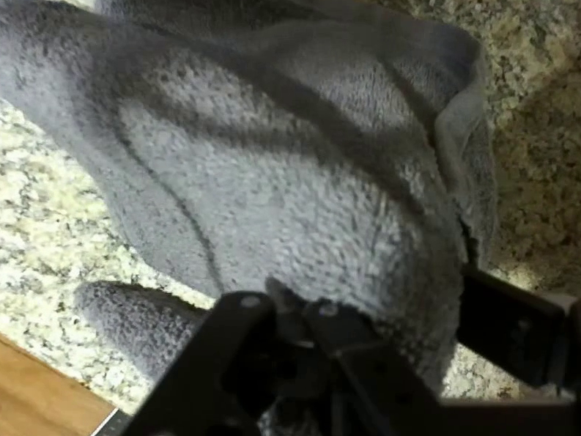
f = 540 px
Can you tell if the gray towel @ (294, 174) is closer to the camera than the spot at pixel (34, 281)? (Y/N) Y
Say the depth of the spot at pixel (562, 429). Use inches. 3.2 inches
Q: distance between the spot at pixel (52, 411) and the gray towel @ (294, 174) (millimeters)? 1432 millimeters
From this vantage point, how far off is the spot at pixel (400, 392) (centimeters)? 8.8 centimeters
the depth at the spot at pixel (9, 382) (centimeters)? 132.3 centimeters
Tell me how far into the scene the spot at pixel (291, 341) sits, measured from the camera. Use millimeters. 112 millimeters
